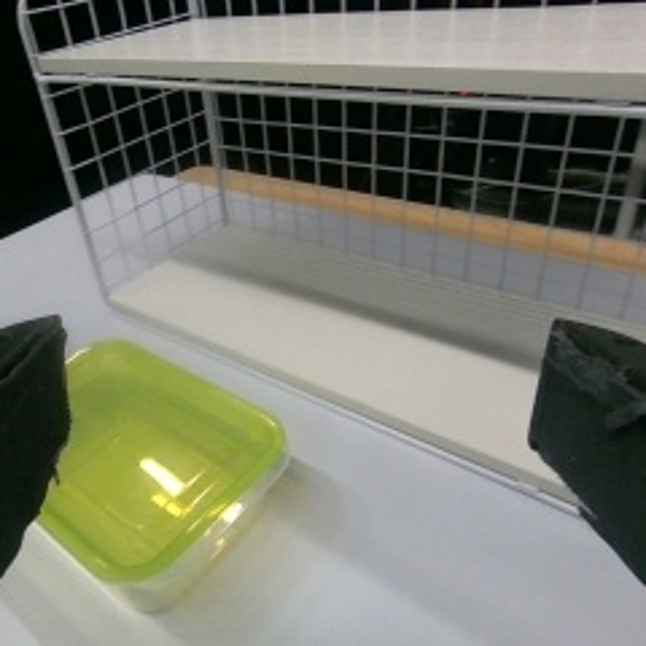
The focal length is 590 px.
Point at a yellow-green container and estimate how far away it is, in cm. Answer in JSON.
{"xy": [173, 461], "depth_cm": 32.5}
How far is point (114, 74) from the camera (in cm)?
34.9
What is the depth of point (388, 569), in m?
0.267
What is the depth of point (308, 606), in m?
0.257
